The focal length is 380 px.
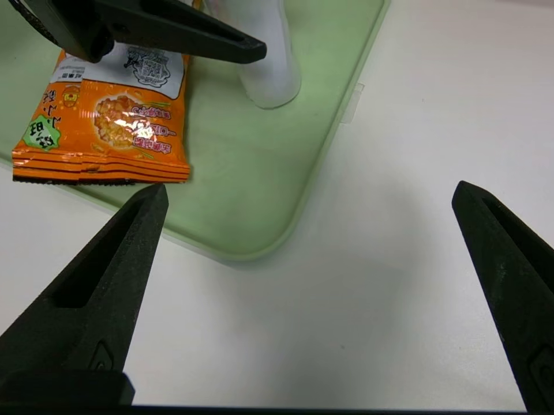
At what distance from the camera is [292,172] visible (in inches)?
9.29

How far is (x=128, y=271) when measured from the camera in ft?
0.28

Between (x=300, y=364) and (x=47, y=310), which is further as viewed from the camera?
(x=300, y=364)

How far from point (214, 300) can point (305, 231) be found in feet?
0.22

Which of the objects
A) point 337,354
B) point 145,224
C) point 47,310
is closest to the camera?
point 47,310

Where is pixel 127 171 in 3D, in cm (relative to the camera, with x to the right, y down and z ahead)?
(-9.1, -2.2, 22.9)

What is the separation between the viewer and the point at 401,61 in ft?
0.81

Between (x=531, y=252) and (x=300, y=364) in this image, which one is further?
(x=300, y=364)

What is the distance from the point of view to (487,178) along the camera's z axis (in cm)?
21.4

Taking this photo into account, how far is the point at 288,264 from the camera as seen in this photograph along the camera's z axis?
0.22 meters

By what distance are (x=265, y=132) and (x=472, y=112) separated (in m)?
0.13

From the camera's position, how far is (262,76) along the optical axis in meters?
0.22

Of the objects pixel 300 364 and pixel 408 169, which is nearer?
pixel 300 364

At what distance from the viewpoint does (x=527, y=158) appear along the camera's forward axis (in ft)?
0.70

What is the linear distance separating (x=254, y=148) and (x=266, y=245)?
65mm

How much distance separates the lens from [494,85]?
9.09 inches

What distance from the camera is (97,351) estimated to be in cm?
7.0

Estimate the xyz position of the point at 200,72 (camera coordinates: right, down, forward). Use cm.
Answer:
(-5.6, -9.9, 27.5)

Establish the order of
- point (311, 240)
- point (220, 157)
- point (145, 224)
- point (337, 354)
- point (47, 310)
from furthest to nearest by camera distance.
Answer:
point (220, 157) → point (311, 240) → point (337, 354) → point (145, 224) → point (47, 310)

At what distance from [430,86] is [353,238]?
0.11m

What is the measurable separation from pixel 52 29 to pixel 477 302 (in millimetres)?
249

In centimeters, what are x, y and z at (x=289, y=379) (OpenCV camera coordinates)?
(0.7, 9.3, 20.0)
